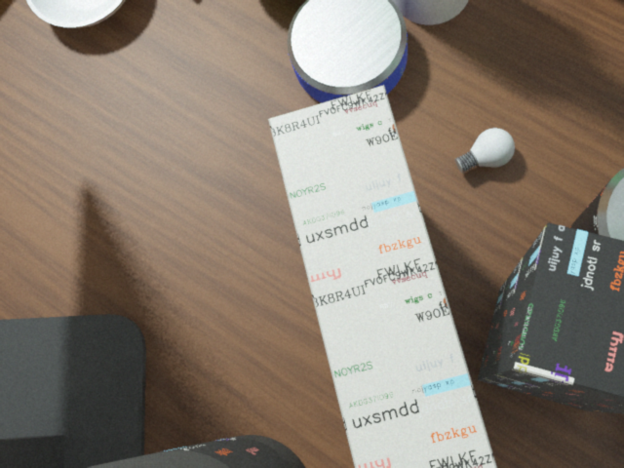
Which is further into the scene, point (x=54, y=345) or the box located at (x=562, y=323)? point (x=54, y=345)
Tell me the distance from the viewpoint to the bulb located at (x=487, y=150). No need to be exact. 0.50 m
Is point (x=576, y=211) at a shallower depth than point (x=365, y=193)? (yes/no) no
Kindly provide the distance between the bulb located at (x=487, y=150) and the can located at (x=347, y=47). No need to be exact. 0.12 m
